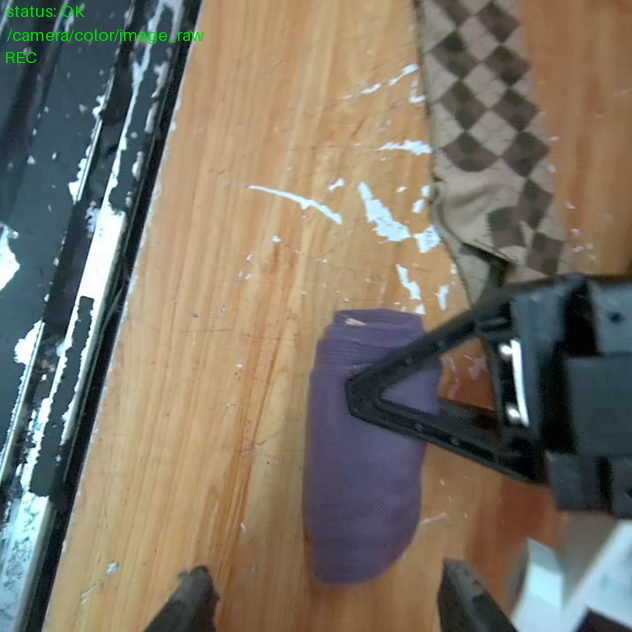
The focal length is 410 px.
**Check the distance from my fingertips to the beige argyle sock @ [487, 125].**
roughly 251 mm

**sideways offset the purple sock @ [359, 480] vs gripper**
13 mm right

